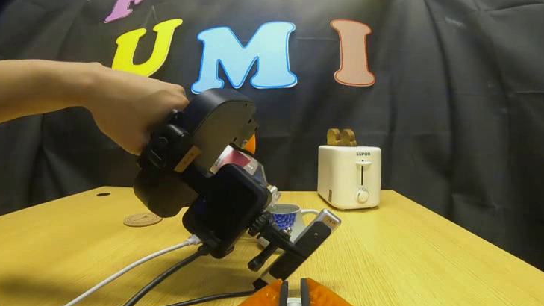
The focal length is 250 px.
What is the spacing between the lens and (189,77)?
74.9cm

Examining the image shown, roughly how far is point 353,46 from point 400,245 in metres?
0.749

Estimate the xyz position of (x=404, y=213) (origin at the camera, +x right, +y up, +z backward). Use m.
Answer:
(0.311, -0.154, -0.480)

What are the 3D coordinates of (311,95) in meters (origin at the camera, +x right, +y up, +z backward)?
(0.125, 0.215, -0.748)

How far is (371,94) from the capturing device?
0.752 meters

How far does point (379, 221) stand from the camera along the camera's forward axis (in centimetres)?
43.9

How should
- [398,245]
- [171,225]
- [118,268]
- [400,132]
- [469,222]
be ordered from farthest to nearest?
[400,132] → [469,222] → [171,225] → [398,245] → [118,268]

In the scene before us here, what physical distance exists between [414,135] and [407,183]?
0.635 ft

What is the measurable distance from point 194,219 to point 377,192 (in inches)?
18.33

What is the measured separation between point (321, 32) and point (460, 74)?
0.510 m

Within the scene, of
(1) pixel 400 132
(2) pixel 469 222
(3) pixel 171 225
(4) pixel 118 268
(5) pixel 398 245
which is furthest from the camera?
(1) pixel 400 132

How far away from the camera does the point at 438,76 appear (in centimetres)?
65.6

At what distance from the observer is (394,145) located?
29.56 inches

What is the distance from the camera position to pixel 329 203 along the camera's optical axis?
607 millimetres

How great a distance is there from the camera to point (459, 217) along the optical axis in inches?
21.58

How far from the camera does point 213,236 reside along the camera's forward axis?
16.7cm

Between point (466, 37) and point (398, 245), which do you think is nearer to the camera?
point (398, 245)

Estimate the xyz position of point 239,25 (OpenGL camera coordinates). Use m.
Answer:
(-0.125, 0.531, -0.751)

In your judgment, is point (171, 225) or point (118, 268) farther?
point (171, 225)

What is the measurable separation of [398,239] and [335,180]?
23.0cm

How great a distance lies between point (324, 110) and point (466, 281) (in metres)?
0.668

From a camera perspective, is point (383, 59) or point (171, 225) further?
point (383, 59)

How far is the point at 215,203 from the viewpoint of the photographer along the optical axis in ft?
0.560
